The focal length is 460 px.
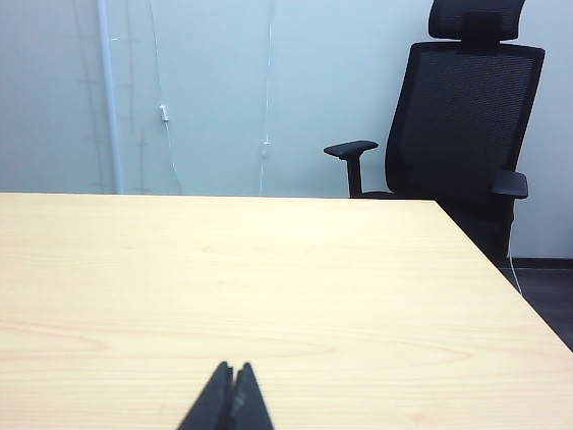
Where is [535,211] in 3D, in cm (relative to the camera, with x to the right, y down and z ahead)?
(101.9, -1.5, 191.5)

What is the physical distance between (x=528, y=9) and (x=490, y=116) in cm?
53.4

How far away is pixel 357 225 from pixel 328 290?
0.614ft

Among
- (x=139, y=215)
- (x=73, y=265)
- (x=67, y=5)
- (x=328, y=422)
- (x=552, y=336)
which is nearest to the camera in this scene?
(x=328, y=422)

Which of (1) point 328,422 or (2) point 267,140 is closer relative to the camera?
(1) point 328,422

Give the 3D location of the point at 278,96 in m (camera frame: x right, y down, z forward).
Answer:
(-0.031, -0.450, 1.742)

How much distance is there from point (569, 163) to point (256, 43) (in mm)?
1308

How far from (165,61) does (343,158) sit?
75.6 centimetres

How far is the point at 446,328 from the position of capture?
433 millimetres

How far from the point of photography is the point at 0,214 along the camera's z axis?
2.160ft

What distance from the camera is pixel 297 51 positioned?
1.684 meters

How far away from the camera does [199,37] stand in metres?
1.667

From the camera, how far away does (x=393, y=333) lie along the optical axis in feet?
1.386

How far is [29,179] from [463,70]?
166.6 centimetres

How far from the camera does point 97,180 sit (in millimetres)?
1859

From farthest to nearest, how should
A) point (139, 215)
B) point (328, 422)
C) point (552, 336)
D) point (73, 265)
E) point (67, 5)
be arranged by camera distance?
point (67, 5) > point (139, 215) > point (73, 265) > point (552, 336) > point (328, 422)

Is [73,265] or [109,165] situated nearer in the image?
[73,265]

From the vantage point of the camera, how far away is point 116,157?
1.827 meters

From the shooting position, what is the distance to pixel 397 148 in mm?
1639

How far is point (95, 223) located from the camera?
0.635 m

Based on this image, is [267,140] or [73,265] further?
[267,140]

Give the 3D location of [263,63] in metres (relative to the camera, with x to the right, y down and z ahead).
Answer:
(-0.087, -0.560, 1.700)

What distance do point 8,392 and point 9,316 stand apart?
10.9cm
